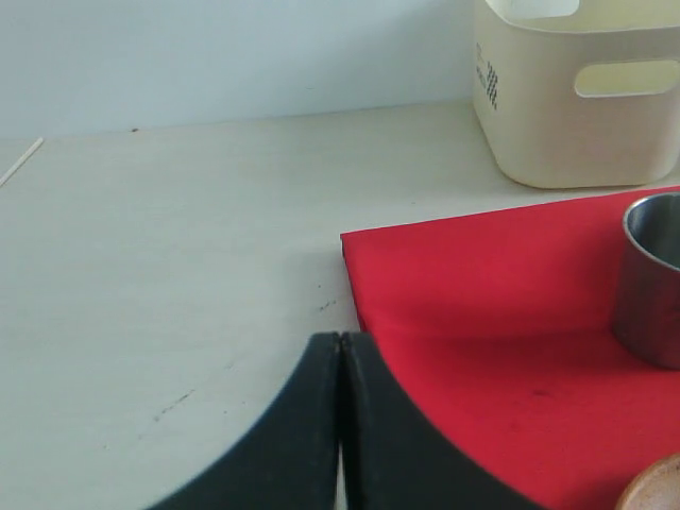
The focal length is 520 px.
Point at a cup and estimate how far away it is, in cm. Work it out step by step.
Pixel: (645, 324)
Opposite edges: (646, 198), (646, 360)
Span in pixels = 360 - 198 = 162 px
True span ≈ 9.5 cm
Distance from the camera = focal length × true span / span in pixels = 520 × 9.5 / 162 = 30.5 cm
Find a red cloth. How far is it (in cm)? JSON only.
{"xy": [485, 308], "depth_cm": 34.9}
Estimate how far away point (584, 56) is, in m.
0.400
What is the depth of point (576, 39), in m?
0.393
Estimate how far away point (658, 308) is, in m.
0.286
